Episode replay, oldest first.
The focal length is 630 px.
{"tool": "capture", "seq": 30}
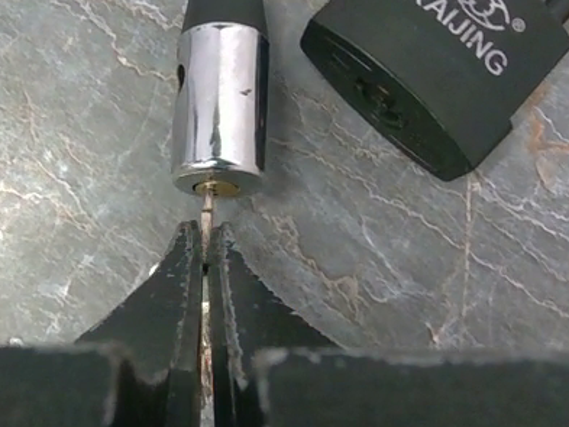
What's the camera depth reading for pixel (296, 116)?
18.0 centimeters
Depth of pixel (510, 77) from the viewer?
16.3 centimeters
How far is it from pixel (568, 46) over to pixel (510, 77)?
2.1 centimeters
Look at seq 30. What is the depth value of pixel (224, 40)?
15.2 centimeters
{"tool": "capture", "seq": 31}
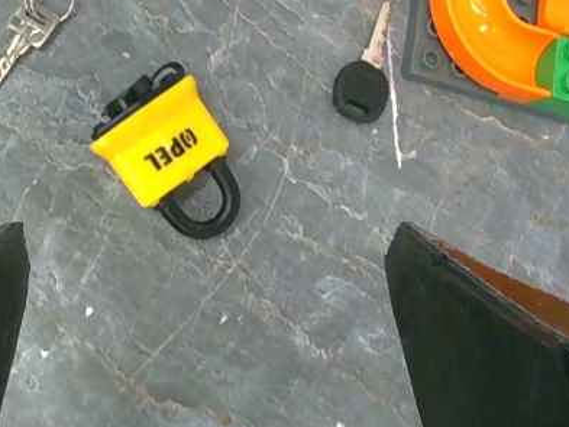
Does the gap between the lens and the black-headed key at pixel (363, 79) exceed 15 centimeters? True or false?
True
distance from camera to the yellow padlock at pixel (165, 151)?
24.0 centimeters
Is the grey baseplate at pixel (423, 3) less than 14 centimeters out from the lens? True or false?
False
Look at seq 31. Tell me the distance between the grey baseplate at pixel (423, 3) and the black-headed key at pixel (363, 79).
5.0 centimeters
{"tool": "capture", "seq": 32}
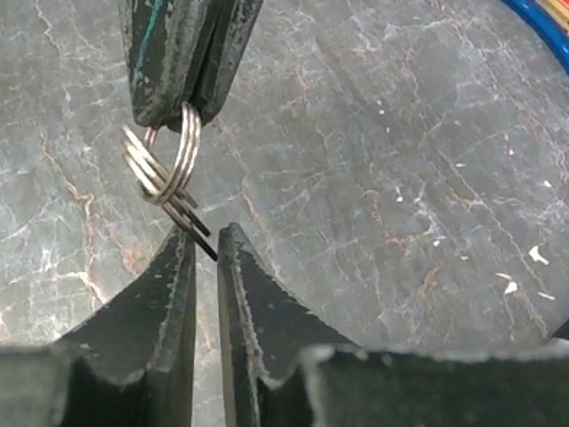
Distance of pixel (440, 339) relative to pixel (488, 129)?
13.5 centimeters
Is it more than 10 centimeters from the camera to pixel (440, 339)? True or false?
True
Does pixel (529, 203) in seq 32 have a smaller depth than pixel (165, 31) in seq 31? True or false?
False
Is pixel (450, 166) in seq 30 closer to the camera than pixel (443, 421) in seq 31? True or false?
False
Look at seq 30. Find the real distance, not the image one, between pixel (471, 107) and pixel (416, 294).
5.4 centimeters
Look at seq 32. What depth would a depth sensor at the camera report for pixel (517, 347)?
32.5 centimeters
